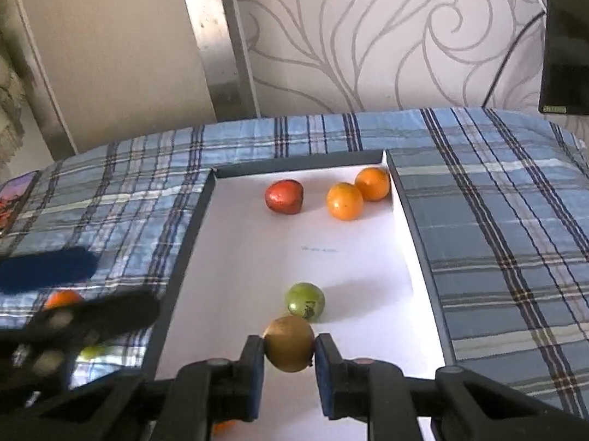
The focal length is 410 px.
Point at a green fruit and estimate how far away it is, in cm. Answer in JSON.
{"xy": [304, 300], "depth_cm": 26.0}
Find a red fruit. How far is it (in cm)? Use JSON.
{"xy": [284, 196], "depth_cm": 35.9}
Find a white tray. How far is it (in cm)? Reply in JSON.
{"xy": [236, 260], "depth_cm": 33.9}
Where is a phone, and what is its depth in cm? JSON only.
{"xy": [5, 205], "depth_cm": 50.6}
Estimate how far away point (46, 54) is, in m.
0.532
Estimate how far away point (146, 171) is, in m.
0.487
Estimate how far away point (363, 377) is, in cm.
9.5
